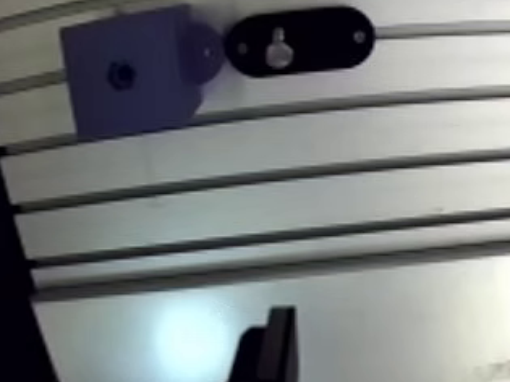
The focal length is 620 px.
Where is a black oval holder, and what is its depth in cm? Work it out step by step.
Position in the image: (298, 44)
Edge pixels: (224, 49), (375, 33)
Apparent span = √((375 − 224)² + (49 − 33)²) = 152 px
True span ≈ 10.7 cm
Depth = focal length × true span ÷ apparent span = 620 × 10.7 ÷ 152 = 43.6 cm
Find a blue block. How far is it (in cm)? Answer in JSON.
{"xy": [127, 72], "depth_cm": 37.1}
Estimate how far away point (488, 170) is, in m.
0.477
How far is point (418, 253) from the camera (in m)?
0.501
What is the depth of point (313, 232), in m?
0.493
